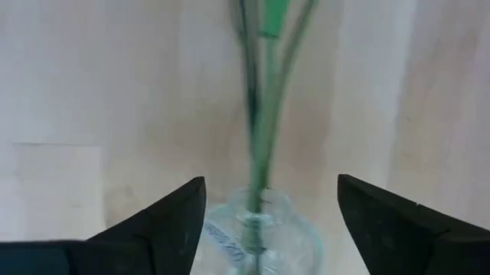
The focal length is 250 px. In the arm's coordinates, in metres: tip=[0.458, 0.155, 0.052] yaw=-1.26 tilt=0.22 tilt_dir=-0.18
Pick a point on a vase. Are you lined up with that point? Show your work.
Vase: at (289, 254)
Going straight down, the gripper lands at: (255, 157)
Gap right in the picture ≈ 0.026 m
Gap up in the picture ≈ -0.072 m
Picture right, in the arm's axes = (cos(yaw), sin(yaw)) = (cos(-1.26), sin(-1.26)) = (0.306, -0.952)
Picture up, in the arm's axes = (-sin(yaw), cos(yaw)) = (0.952, 0.306)
Move = gap right * picture right + gap up * picture up = 0.026 * (0.306, -0.952) + (-0.072) * (0.952, 0.306) = (-0.061, -0.047) m
Target = tip + move = (0.458, 0.155) + (-0.061, -0.047) = (0.397, 0.108) m
Distance to move = sqrt((-0.061)^2 + (-0.047)^2) = 0.077 m
Lined up (within 0.02 m)? 0.077 >= 0.02, so no
